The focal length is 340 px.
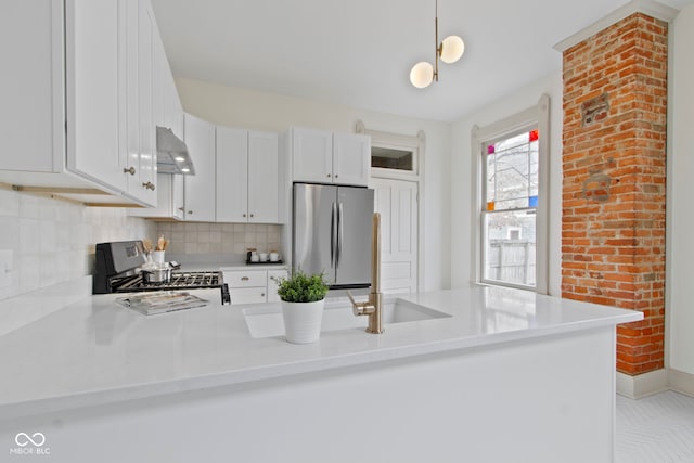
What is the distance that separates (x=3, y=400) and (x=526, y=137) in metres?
4.37

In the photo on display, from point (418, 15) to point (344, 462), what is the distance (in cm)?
286

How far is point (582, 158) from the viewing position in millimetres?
2883

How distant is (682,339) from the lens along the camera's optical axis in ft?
8.38

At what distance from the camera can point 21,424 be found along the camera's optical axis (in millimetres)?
649

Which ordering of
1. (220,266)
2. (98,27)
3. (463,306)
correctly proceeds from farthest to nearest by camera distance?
(220,266), (463,306), (98,27)

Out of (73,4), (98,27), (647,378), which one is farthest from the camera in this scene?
(647,378)

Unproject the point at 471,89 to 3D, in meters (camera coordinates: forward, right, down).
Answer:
(3.79, 1.39, -1.59)

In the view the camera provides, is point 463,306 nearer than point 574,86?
Yes

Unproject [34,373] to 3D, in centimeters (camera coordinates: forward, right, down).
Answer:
(72, -67, 30)

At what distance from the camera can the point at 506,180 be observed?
407 centimetres

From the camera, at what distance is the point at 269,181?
12.0 feet

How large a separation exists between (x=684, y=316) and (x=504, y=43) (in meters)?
2.58

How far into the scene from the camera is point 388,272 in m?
4.46

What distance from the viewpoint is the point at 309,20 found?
8.69 feet

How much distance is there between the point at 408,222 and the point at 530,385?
11.5 feet

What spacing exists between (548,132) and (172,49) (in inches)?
144

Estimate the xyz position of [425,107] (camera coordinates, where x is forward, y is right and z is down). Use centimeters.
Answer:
(431, 100, -157)

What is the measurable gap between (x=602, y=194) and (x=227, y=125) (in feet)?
11.9

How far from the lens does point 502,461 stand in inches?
43.9

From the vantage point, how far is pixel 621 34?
2.59 m

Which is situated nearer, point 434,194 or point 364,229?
point 364,229
